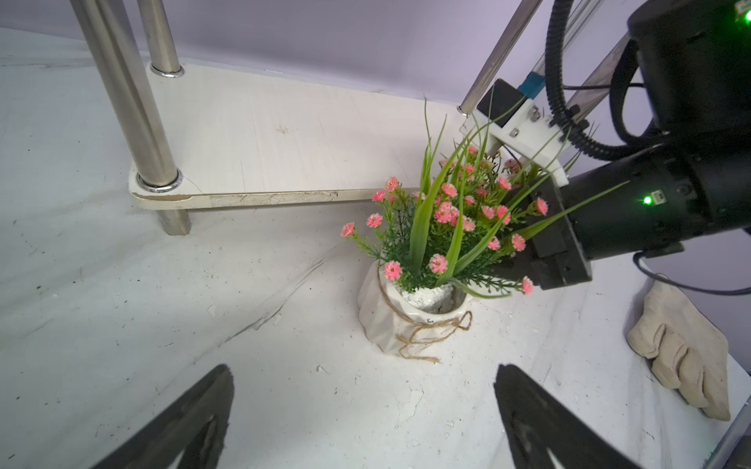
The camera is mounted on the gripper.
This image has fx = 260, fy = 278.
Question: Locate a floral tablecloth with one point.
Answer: Not found.

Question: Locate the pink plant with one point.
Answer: (406, 320)

